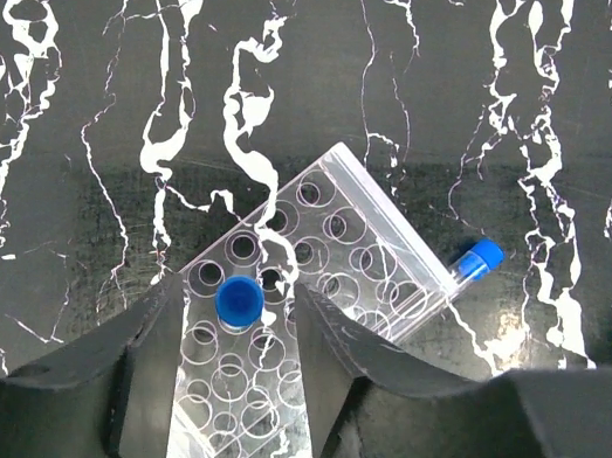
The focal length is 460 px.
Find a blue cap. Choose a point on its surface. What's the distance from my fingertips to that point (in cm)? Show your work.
Where the fingertips would meet: at (241, 291), depth ≈ 14.9 cm
Blue cap: at (483, 257), depth ≈ 20.3 cm
Forward = object depth - fingertip depth = 20.3 - 14.9 = 5.4 cm
Right of the fingertips ≈ 10.8 cm
Down from the fingertips ≈ -0.8 cm
Distance = sqrt(forward^2 + right^2 + down^2) = sqrt(5.4^2 + 10.8^2 + (-0.8)^2) = 12.1 cm
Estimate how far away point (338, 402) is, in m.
0.090
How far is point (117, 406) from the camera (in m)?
0.072
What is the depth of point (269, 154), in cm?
21.4
